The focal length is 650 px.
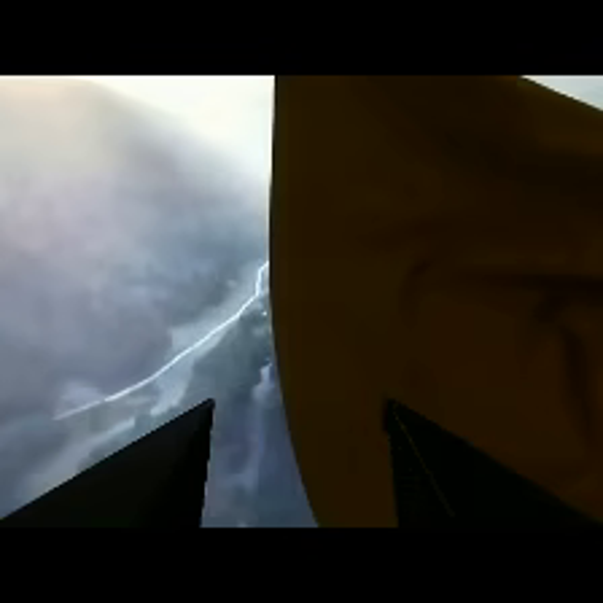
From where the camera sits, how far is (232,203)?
0.39 m

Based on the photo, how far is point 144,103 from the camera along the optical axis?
0.40m

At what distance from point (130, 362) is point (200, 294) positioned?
5.7 cm

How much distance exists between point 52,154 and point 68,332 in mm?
108

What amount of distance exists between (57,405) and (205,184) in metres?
0.16

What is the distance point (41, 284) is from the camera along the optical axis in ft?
1.26

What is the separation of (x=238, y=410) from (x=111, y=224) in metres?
0.13

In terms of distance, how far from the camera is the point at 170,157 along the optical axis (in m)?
0.39

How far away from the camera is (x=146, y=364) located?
0.38m

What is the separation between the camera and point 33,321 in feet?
1.25

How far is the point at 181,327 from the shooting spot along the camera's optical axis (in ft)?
1.26

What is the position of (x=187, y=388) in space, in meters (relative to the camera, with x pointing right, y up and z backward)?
(-0.056, -0.045, -0.380)

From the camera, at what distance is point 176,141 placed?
393mm

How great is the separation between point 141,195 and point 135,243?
3.0 centimetres

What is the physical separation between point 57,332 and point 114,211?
79mm

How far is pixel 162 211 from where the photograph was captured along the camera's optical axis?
0.39 metres

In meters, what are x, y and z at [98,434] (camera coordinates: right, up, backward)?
(-0.107, -0.071, -0.376)

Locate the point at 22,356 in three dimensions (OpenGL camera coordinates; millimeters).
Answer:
(-152, -26, -380)
